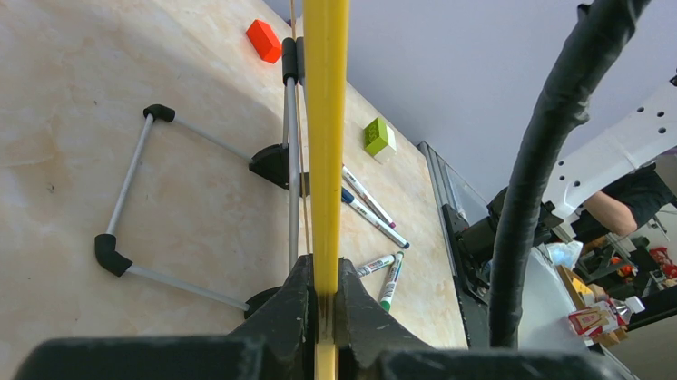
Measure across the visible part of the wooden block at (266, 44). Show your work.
True size ≈ 5.7 cm
Endpoints: (253, 22), (276, 60)
Size in pixels = √((276 − 253)² + (60 − 22)²) = 44 px
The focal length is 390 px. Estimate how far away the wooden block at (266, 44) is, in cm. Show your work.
Distance = focal length × true size / size in pixels = 390 × 5.7 / 44 = 50.5 cm
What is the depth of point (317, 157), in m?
0.082
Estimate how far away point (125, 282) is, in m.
0.222
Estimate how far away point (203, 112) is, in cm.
36.4
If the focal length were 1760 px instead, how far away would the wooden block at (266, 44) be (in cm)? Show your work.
Distance = focal length × true size / size in pixels = 1760 × 5.7 / 44 = 228.0 cm
